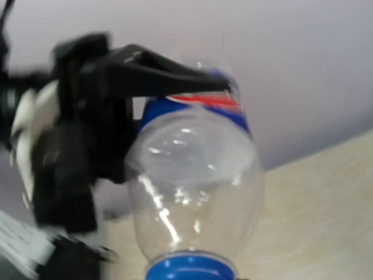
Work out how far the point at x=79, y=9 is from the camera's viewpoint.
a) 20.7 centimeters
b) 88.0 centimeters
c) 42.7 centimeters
c
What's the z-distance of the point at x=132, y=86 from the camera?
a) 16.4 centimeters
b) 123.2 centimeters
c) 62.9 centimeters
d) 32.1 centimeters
a
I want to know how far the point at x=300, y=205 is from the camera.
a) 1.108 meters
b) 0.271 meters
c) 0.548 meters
c
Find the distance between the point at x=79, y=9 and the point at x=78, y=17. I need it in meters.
0.012 meters
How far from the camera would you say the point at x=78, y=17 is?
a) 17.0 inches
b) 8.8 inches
a
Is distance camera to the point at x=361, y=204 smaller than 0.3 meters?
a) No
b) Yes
a
